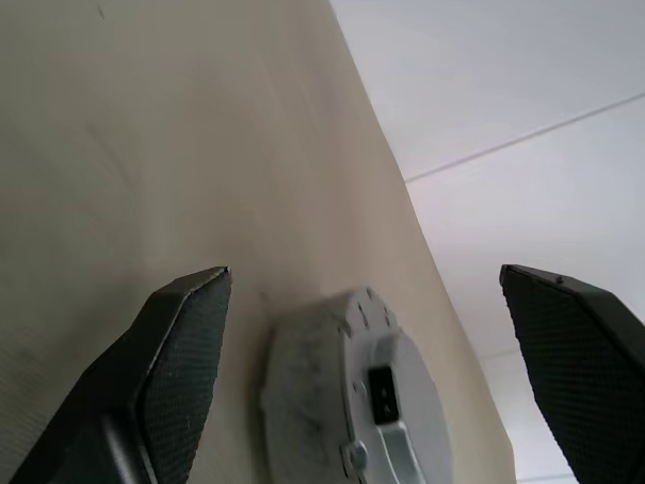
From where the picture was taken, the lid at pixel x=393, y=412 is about 13.1 centimetres away.
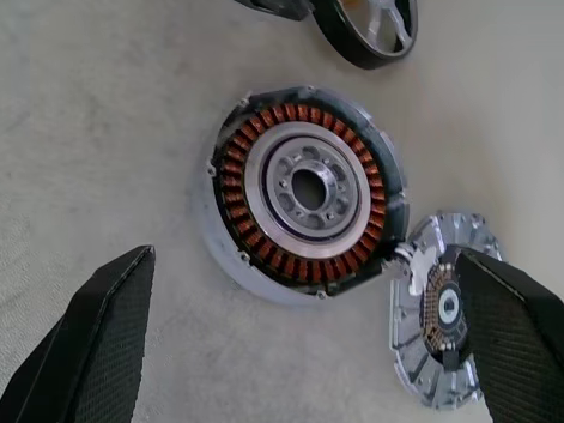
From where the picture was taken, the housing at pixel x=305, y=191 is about 19.5 centimetres away.
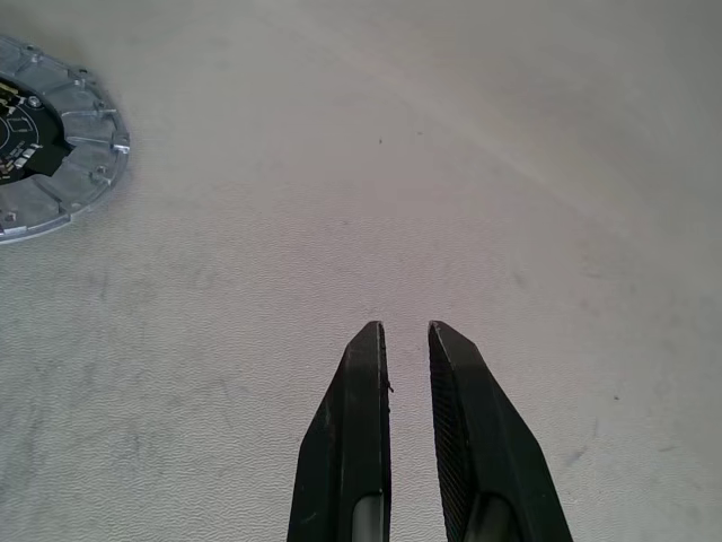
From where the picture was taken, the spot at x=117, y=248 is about 16.6 centimetres away.
